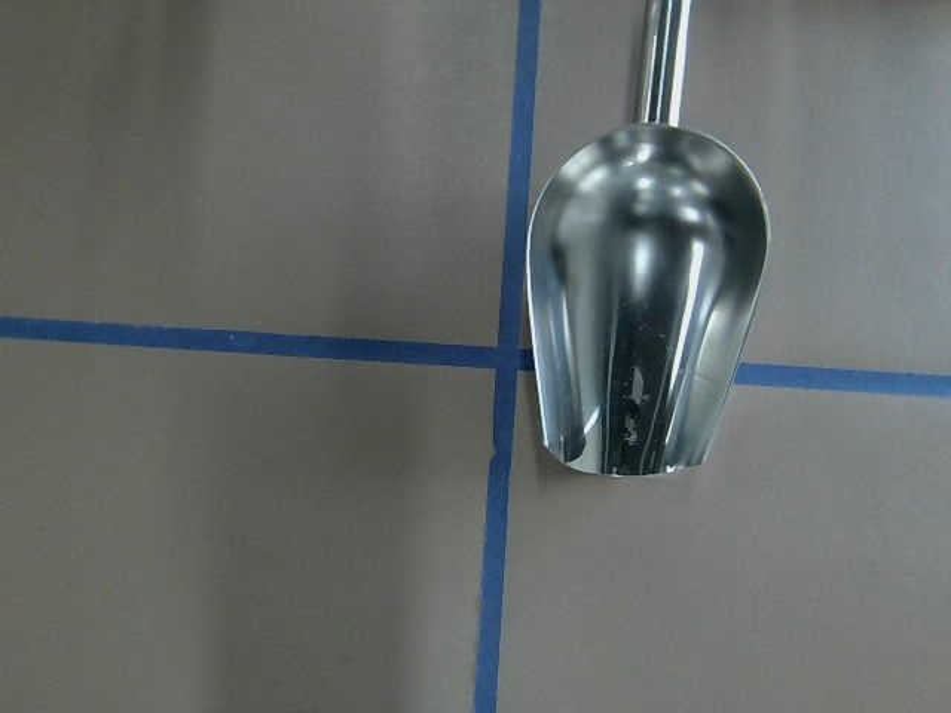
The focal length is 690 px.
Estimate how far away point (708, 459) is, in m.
0.311
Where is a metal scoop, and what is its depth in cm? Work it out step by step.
Location: (645, 327)
Edges: (528, 238), (767, 238)
Size in the image = 767 - 528 = 239 px
Actual size ≈ 9.6 cm
Depth = focal length · actual size / size in the image = 690 · 9.6 / 239 = 27.7 cm
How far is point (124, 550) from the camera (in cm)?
30.8
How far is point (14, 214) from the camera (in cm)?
31.6
